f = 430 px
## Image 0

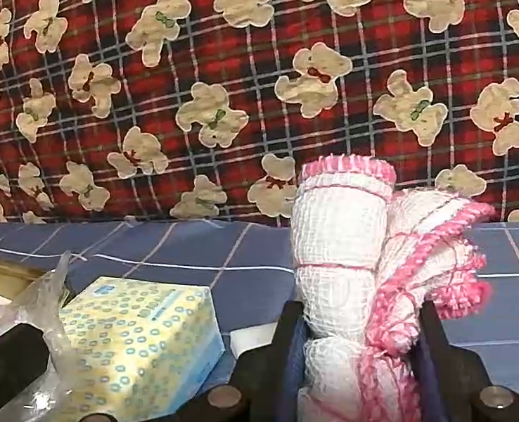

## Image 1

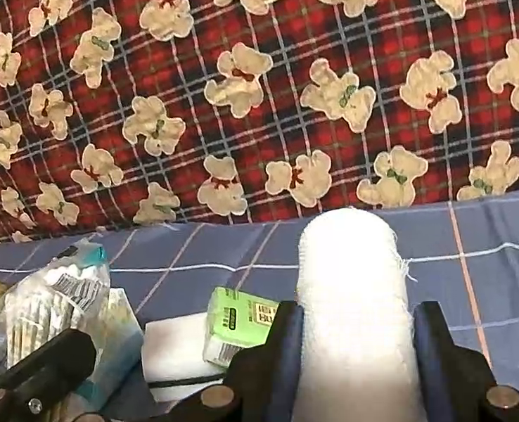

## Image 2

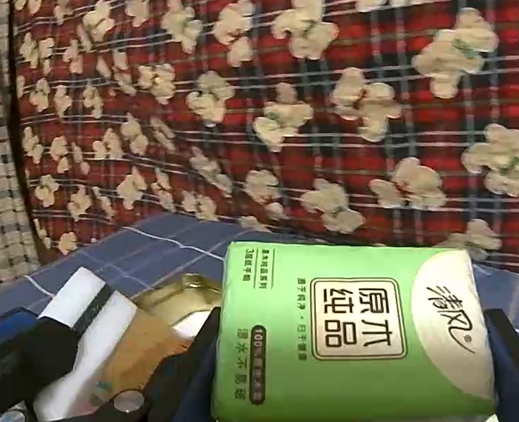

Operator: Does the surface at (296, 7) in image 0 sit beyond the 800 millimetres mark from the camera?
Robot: no
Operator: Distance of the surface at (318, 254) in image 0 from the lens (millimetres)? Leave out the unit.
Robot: 109
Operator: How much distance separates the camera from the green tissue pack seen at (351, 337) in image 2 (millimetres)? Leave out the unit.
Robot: 93
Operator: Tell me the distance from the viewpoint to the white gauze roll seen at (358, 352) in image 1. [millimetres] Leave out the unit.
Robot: 100
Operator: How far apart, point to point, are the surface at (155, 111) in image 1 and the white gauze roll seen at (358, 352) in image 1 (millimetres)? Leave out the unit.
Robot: 402
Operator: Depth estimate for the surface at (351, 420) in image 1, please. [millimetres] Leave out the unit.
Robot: 91
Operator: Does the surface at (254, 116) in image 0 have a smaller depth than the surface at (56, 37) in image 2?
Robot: yes
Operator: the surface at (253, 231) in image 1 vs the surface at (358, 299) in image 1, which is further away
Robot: surface at (253, 231) in image 1
